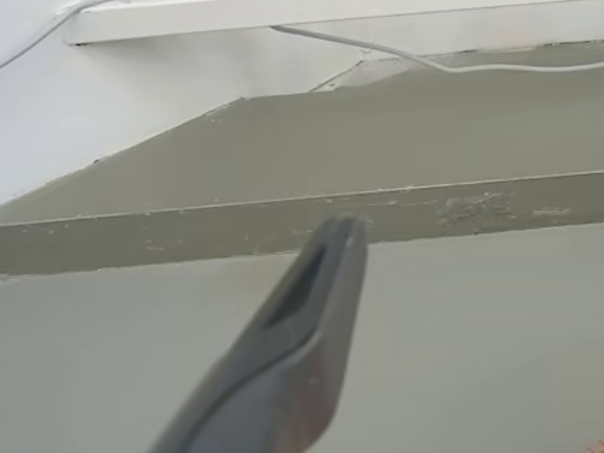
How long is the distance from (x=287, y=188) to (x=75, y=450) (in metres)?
0.33

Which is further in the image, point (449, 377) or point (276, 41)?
point (276, 41)

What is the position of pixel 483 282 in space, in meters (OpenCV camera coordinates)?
(0.192, 0.061, 0.730)

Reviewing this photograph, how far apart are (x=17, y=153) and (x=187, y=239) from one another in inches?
8.51

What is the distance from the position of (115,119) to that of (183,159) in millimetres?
98

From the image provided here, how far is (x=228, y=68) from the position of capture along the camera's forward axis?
38.62 inches

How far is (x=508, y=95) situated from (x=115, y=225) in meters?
0.50

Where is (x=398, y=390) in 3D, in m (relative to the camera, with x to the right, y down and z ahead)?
(0.090, 0.154, 0.658)

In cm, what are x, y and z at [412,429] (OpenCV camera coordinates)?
(9.7, 18.1, 62.1)

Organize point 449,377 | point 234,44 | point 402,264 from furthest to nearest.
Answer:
point 234,44 → point 402,264 → point 449,377

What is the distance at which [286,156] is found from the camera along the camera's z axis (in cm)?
86.7

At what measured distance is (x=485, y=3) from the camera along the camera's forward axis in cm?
73.8

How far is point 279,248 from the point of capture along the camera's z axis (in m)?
0.84

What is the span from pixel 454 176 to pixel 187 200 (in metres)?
0.30

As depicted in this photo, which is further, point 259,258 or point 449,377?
point 259,258

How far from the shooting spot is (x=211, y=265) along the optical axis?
33.77 inches

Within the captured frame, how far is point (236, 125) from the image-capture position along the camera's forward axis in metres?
0.95

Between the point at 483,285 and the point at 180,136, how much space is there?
0.45 metres

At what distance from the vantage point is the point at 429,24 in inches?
39.87

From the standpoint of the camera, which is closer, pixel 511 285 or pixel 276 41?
pixel 511 285

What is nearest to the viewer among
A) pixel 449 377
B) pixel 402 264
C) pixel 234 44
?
pixel 449 377

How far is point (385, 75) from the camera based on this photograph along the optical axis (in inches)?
38.44

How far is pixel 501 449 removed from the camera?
582 millimetres
